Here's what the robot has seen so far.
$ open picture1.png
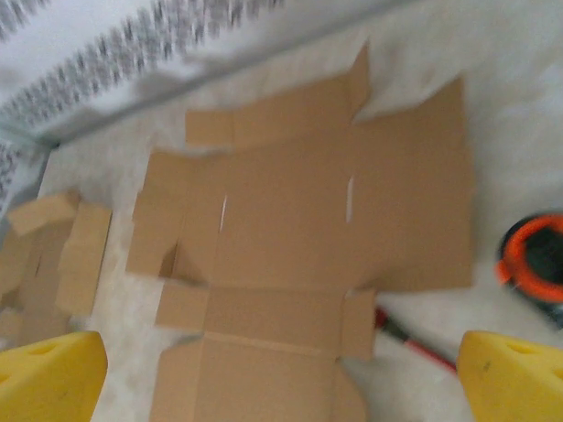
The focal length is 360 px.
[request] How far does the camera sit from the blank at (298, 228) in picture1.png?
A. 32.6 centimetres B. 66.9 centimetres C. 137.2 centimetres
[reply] A.
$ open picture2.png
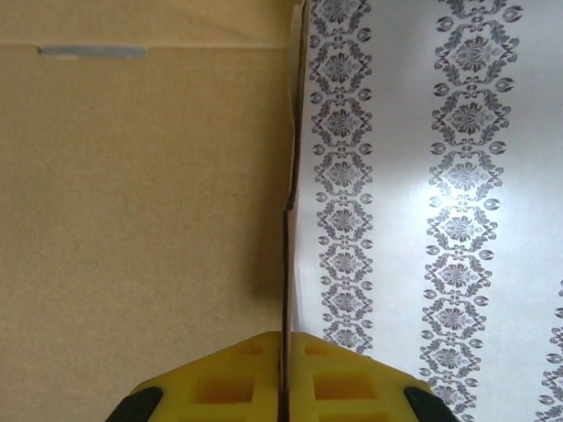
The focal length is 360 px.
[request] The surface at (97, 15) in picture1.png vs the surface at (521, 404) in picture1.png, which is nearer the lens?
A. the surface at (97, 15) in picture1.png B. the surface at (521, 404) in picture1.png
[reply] B.
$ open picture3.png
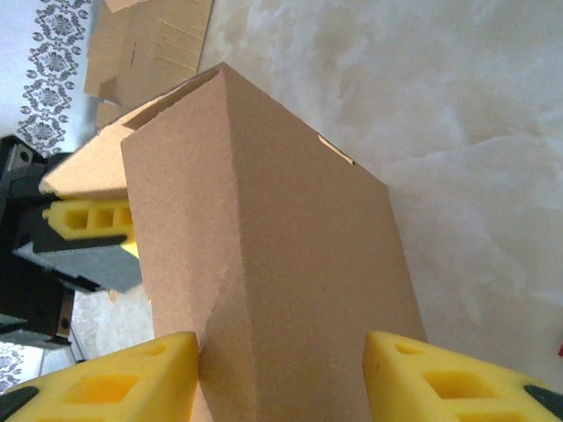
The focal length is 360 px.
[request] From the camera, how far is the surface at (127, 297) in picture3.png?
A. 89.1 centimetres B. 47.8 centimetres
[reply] B.
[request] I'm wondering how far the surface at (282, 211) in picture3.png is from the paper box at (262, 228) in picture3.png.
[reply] 1.3 centimetres.
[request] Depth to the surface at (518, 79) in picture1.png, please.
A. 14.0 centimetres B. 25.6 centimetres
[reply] B.
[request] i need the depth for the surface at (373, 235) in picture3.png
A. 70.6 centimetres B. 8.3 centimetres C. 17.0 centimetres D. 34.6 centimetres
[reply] C.
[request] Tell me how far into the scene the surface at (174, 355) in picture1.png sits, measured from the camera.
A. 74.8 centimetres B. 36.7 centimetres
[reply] B.
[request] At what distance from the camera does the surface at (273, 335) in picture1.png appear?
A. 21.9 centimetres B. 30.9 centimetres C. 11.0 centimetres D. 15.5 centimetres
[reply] B.
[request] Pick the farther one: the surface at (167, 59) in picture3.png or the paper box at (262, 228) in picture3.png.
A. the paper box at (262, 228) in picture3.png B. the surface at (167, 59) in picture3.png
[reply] B.
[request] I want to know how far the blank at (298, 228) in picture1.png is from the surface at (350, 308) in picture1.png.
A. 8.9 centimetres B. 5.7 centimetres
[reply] A.
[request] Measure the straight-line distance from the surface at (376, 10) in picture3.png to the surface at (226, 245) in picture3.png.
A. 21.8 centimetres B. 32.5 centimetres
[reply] A.
